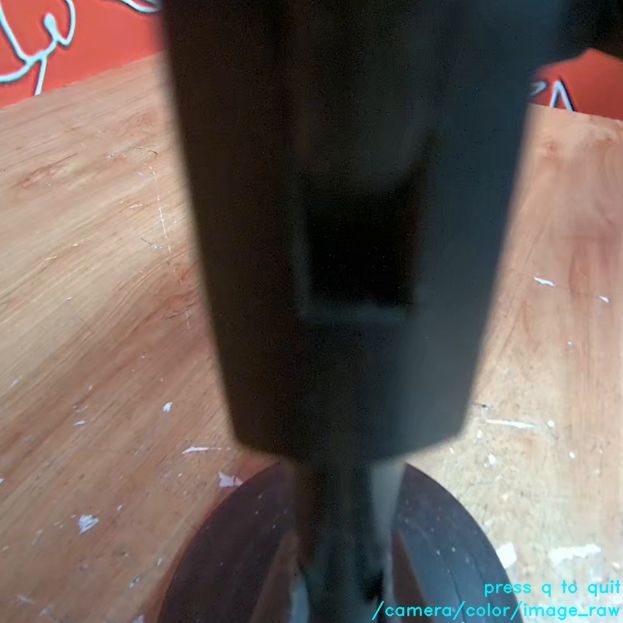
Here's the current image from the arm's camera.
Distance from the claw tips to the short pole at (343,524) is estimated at 4.0 centimetres.
